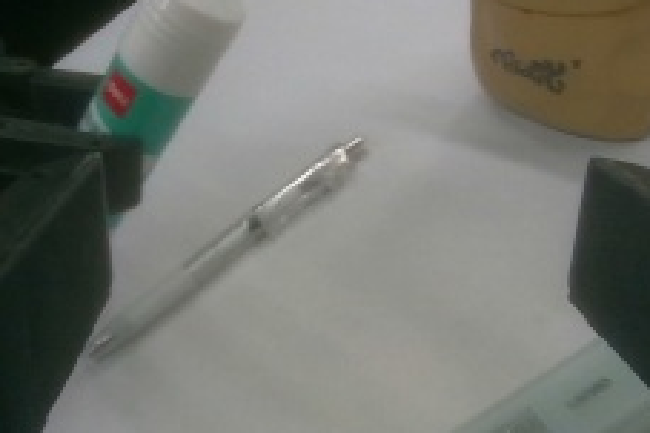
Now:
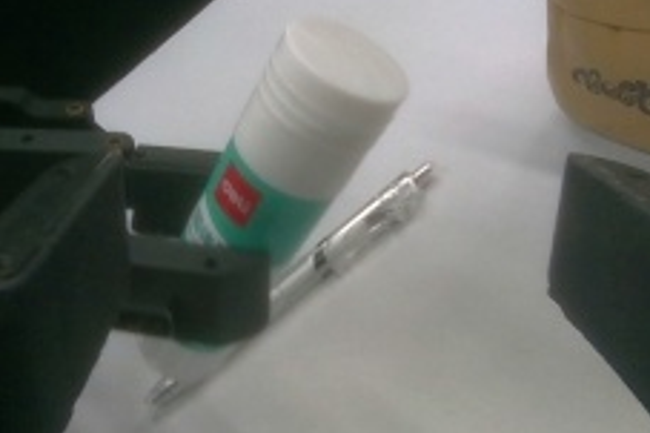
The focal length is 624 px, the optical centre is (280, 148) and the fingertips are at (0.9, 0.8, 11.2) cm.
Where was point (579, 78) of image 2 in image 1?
[497, 58]
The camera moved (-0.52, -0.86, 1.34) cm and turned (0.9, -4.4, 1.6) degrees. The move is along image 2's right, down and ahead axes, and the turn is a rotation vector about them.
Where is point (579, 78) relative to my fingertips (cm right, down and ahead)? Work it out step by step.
Match in image 1: (497, 58)
Lens distortion: small
With the camera's turn undone = (497, 58) rotated by (-0.9, 4.4, -1.6) degrees = (549, 59)
Parallax in x = 549 − 579 = -30 px
Pixels from centre = 549 − 280 = 269 px
Depth = (focal length × move right − pixels from centre × move ahead) ÷ parallax = (624 × (-0.52) − 269 × 1.34) ÷ (-30) = (-324.48 − 360.46) ÷ (-30) = -684.94 ÷ (-30) = 22.8 cm
Right of the camera = (x − centre x) × depth ÷ focal length = (579 − 280) × 22.8 ÷ 624 = 10.9 cm
Down from the camera = (y − centre y) × depth ÷ focal length = (78 − 148) × 22.8 ÷ 624 = -2.6 cm
Offset = (right, down, depth) − fingertips = (10.9, -2.6, 22.8) − (0.9, 0.8, 11.2) = (10.0, -3.4, 11.6) cm
Between the fingers? no
